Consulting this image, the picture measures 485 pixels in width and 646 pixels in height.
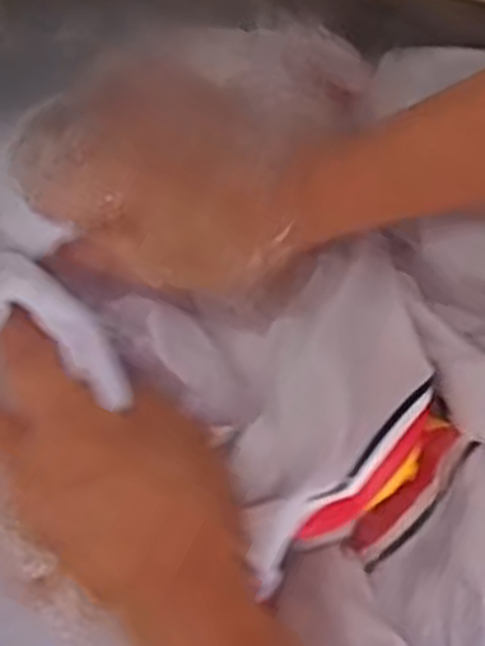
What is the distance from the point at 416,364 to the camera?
1.266ft

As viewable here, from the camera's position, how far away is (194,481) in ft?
1.287

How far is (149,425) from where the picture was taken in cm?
39.9

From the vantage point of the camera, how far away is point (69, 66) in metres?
0.432

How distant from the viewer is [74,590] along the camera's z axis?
38.6 cm

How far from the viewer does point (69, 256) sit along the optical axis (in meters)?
0.408

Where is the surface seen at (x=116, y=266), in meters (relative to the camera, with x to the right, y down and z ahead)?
(-0.051, -0.024, 0.403)

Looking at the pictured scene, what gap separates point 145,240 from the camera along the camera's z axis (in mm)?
394

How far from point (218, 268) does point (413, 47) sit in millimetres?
135

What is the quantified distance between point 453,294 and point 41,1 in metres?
0.220

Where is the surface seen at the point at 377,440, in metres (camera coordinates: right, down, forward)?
(0.052, 0.045, 0.375)

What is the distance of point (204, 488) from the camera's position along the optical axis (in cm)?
39.4

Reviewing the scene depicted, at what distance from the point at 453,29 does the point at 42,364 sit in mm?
224

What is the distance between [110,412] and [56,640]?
3.37 inches

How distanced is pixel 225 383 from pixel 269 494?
0.049 metres

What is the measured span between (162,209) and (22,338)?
78 millimetres

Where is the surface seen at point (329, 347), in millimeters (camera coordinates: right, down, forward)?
(36, 10, 397)

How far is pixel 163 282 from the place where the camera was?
401 millimetres
